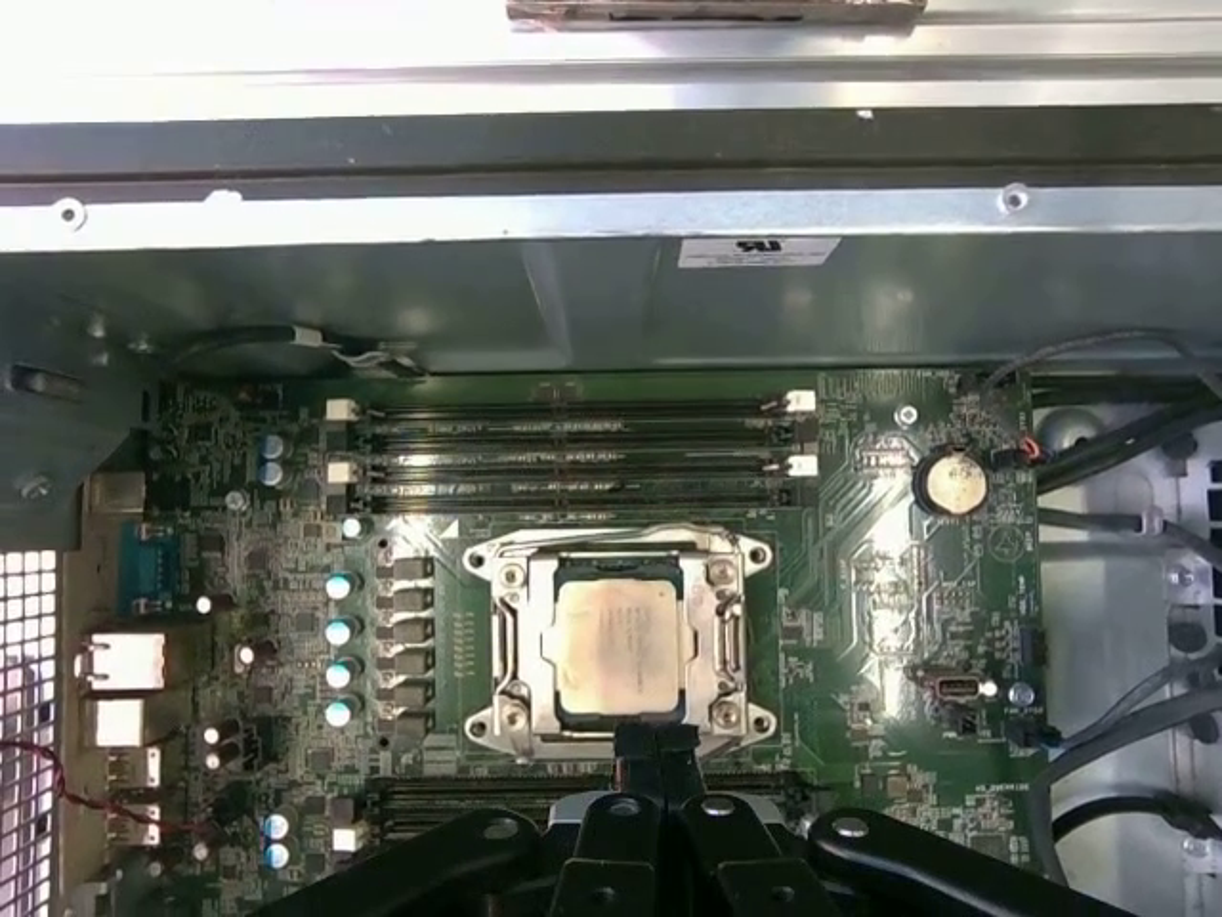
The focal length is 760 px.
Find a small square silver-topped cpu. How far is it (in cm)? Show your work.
Pixel: (617, 660)
Endpoints: (617, 579), (617, 715)
Size in pixels = 715 - 579 = 136 px
Real size: about 4.4 cm
Distance = focal length * real size / size in pixels = 760 * 4.4 / 136 = 24.6 cm
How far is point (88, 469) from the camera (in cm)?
20.6
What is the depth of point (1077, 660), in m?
0.266
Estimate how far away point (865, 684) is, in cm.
25.2
